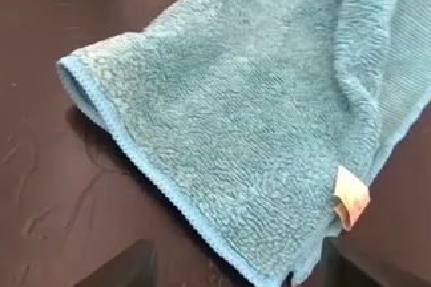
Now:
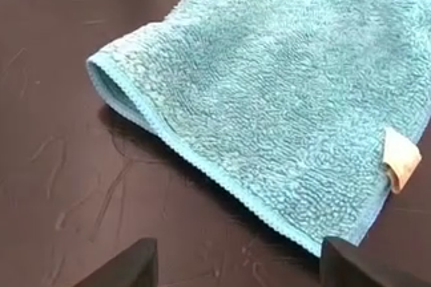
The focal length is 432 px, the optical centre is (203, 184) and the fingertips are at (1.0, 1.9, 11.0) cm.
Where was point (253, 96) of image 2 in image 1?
[218, 113]
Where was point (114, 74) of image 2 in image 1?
[80, 76]
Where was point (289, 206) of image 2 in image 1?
[232, 230]
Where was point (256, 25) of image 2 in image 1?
[232, 45]
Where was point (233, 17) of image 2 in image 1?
[210, 35]
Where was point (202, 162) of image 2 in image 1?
[155, 174]
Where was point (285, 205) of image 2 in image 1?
[229, 228]
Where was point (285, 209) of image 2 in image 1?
[228, 232]
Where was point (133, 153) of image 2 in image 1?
[107, 162]
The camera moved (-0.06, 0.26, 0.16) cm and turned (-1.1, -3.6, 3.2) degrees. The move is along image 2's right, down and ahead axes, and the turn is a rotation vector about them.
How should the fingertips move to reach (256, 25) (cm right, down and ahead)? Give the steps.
Match in image 1: (232, 45)
Lens distortion: small
Without the rotation = (232, 45) rotated by (1.1, 3.6, -3.2) degrees = (252, 33)
Parallax in y = 33 − 25 = 8 px, too small to triangulate
Depth ≈ 22.3 cm
Right of the camera = (x − centre x) × depth ÷ focal length = (256 − 203) × 22.3 ÷ 432 = 2.7 cm
Down from the camera = (y − centre y) × depth ÷ focal length = (25 − 184) × 22.3 ÷ 432 = -8.2 cm
Offset = (right, down, depth) − fingertips = (2.7, -8.2, 22.3) − (1.0, 1.9, 11.0) = (1.7, -10.1, 11.3) cm
Is that point where the fingertips would close? no
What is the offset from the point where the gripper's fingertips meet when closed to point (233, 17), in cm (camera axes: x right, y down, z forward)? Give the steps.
Match in image 1: (210, 35)
Lens distortion: small
Without the rotation = (210, 35) rotated by (1.1, 3.6, -3.2) degrees = (229, 24)
Parallax in y = 24 − 17 = 7 px, too small to triangulate
Depth ≈ 22.0 cm
Right of the camera = (x − centre x) × depth ÷ focal length = (233 − 203) × 22.0 ÷ 432 = 1.5 cm
Down from the camera = (y − centre y) × depth ÷ focal length = (17 − 184) × 22.0 ÷ 432 = -8.5 cm
Offset = (right, down, depth) − fingertips = (1.5, -8.5, 22.0) − (1.0, 1.9, 11.0) = (0.5, -10.4, 11.0) cm
Is that point where the fingertips would close? no
